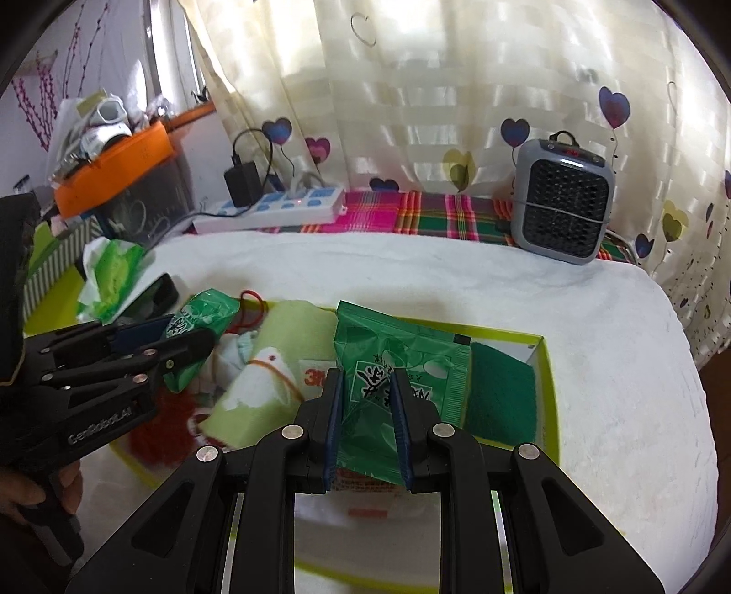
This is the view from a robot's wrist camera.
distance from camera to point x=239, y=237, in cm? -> ~34.7 cm.
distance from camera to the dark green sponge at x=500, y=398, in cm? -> ~12.5 cm.
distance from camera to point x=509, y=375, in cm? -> ~13.4 cm.
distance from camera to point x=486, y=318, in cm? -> ~21.4 cm.
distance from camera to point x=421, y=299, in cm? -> ~23.6 cm.
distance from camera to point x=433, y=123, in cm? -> ~32.3 cm.
